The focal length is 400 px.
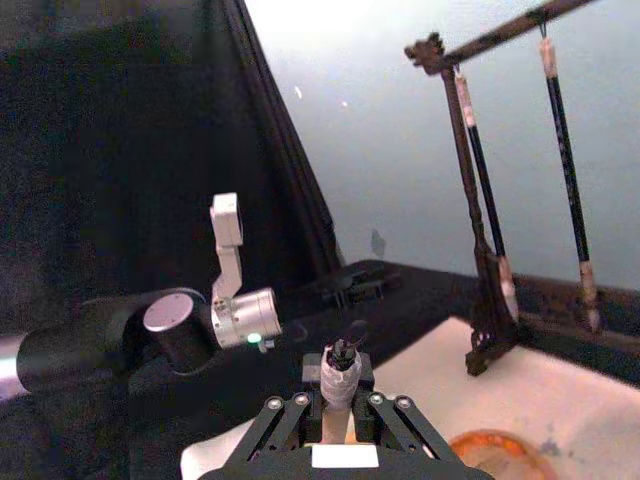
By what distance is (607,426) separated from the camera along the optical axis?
1.091ft

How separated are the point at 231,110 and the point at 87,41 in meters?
0.344

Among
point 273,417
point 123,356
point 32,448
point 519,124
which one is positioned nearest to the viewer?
point 273,417

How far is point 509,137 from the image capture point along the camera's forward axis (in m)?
0.547

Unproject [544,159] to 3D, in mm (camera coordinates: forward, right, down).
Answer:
(515, 299, -107)

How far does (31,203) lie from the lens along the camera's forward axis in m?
0.805

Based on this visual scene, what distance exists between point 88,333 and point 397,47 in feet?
2.044

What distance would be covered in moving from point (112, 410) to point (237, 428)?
51.1 cm

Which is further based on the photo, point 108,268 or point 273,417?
point 108,268

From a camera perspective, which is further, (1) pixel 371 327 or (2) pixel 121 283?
(2) pixel 121 283

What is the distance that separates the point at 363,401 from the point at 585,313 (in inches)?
12.23

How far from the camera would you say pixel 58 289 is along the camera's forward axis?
0.824 m

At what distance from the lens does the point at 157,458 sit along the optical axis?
49.2cm

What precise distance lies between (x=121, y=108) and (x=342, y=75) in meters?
0.509

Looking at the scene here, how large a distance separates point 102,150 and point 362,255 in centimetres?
67.0

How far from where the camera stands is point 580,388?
381 millimetres

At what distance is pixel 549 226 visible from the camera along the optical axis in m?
0.547

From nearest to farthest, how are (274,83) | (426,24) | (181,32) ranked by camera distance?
(426,24), (181,32), (274,83)

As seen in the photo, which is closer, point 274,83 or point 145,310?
point 145,310

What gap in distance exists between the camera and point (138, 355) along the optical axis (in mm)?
487

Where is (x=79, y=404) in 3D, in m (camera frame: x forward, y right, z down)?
(0.817, -0.499, 0.344)

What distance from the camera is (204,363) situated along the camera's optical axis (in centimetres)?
46.7

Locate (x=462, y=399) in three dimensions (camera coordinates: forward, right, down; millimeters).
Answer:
(421, 156, 171)
